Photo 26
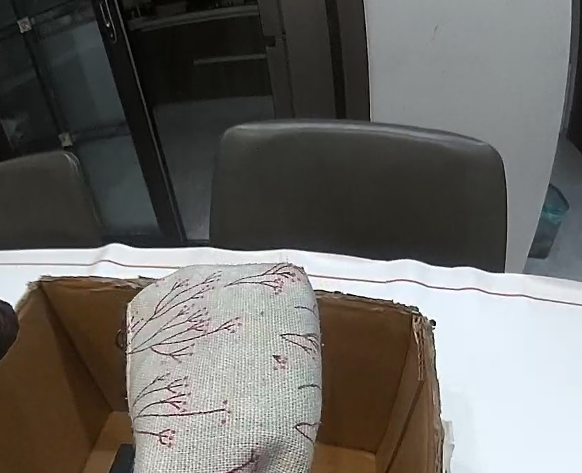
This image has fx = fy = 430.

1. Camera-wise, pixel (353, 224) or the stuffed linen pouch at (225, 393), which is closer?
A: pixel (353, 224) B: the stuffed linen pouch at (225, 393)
B
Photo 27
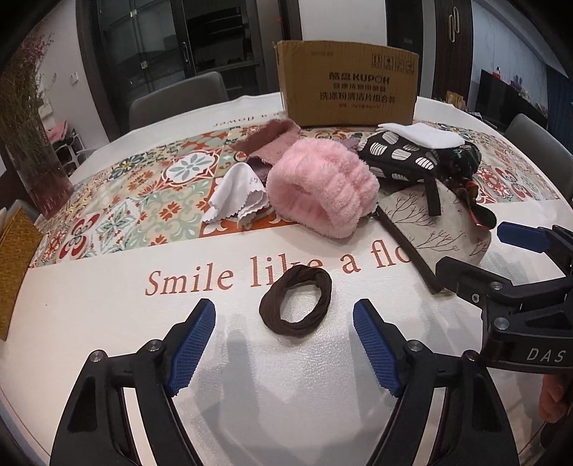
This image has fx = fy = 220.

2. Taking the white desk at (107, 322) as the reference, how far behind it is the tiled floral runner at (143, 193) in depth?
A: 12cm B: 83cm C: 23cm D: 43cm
A
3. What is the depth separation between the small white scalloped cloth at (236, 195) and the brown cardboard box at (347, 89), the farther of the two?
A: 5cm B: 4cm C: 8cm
C
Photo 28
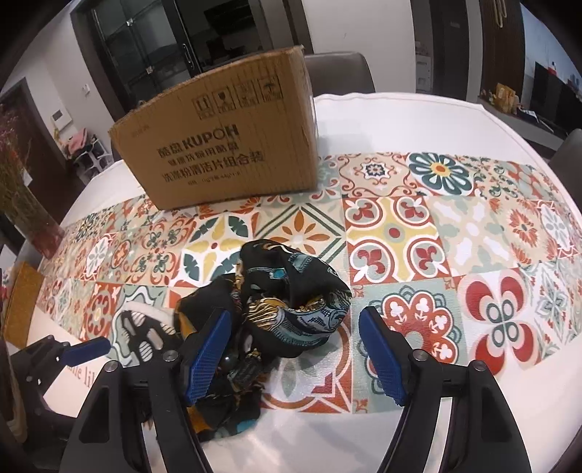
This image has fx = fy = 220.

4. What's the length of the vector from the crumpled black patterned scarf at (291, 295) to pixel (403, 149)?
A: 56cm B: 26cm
B
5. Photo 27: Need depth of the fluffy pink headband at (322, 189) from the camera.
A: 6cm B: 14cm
B
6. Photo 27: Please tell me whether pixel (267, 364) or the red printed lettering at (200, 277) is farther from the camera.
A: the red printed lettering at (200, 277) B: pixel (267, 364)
A
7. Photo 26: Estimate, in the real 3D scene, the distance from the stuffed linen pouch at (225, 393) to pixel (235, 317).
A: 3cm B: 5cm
A
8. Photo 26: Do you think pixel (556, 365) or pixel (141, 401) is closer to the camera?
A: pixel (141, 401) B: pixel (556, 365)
A
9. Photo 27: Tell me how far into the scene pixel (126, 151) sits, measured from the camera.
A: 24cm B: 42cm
B
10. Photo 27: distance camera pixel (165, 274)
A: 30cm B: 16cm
B
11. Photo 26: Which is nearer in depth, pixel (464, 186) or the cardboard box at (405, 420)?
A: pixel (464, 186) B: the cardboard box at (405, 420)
B
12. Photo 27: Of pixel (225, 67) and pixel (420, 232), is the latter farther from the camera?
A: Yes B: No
B
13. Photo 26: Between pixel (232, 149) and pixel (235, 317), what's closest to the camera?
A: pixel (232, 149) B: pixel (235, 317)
B
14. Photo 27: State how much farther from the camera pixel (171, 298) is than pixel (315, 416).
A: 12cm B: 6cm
B
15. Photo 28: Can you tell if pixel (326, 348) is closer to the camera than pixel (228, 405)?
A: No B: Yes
A
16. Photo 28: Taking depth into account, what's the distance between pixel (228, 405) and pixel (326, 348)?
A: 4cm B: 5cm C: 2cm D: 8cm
D
